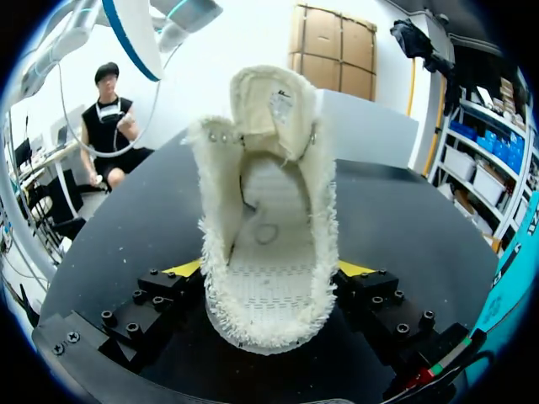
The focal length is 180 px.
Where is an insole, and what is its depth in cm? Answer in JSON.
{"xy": [272, 258], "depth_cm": 12.6}
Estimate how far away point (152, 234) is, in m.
0.143
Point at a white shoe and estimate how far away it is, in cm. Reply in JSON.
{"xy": [274, 105], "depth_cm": 14.9}
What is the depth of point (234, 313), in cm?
6.8
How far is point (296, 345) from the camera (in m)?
0.063
